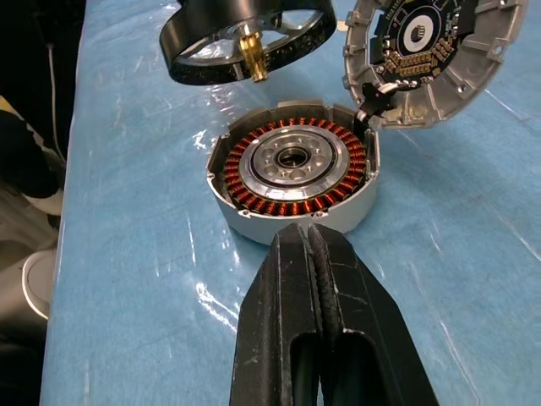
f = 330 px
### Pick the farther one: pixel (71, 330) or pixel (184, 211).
pixel (184, 211)

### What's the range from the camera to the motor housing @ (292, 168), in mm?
roughly 178 mm

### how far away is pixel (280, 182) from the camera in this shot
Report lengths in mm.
roughly 173 mm

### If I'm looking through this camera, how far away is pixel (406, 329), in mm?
roughly 63 mm

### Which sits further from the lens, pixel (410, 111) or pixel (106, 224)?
pixel (106, 224)

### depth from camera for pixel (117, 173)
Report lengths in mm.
roughly 250 mm

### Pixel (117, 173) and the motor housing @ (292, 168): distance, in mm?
roughly 145 mm

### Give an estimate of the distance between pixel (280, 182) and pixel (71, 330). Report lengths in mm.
roughly 134 mm

